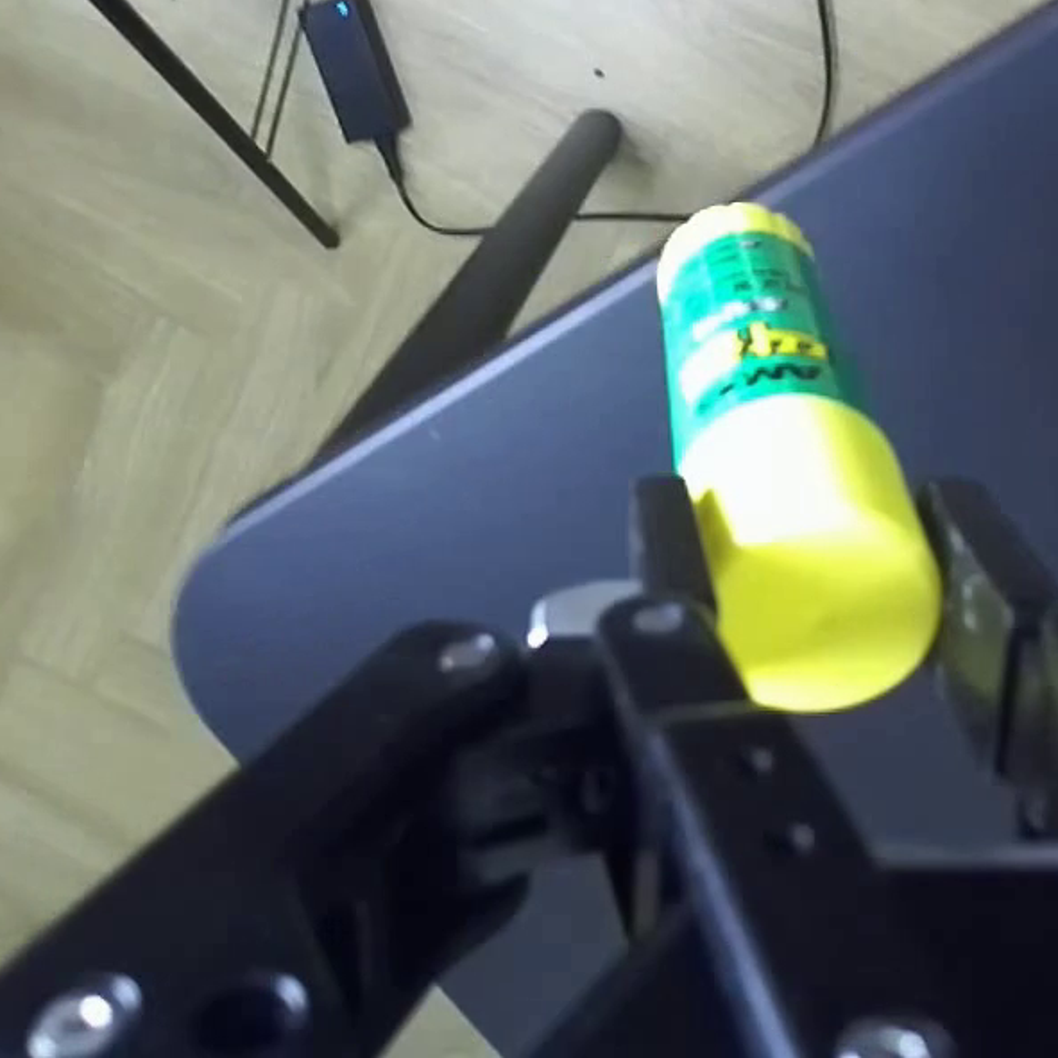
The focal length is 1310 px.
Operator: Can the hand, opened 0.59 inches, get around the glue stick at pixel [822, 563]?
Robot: no
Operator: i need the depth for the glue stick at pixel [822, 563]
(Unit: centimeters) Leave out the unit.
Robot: 15.3
